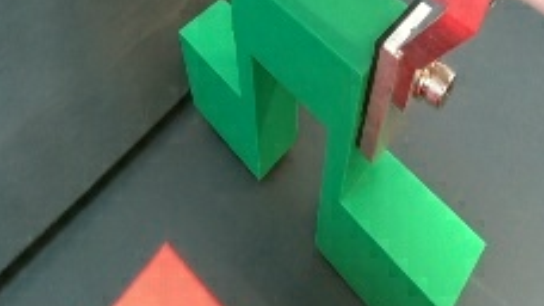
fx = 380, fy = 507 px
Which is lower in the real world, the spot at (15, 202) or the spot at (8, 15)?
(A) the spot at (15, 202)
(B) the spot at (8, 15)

(A)

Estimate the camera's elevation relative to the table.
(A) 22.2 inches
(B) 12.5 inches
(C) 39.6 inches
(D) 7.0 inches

(D)

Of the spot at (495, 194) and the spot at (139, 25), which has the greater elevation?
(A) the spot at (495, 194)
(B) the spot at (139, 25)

(B)

